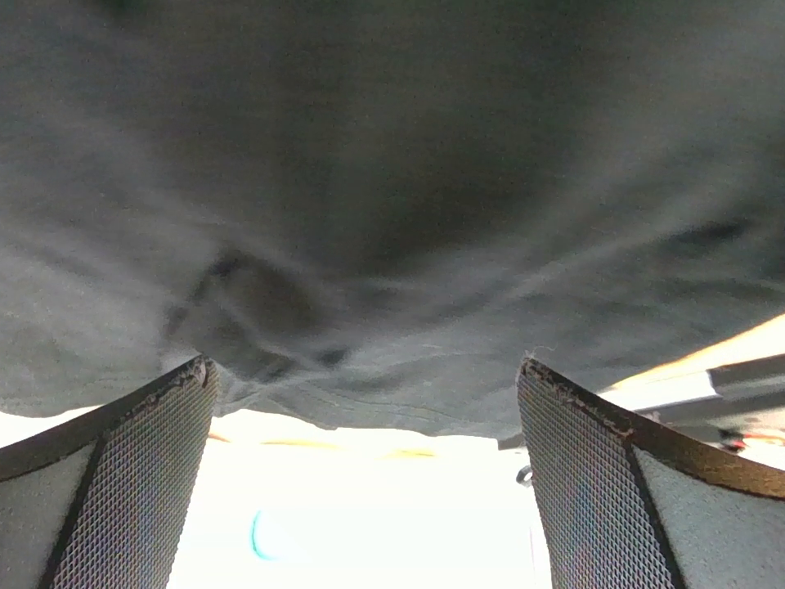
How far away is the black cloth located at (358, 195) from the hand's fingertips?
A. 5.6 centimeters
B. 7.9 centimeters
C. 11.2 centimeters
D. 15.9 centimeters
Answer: A
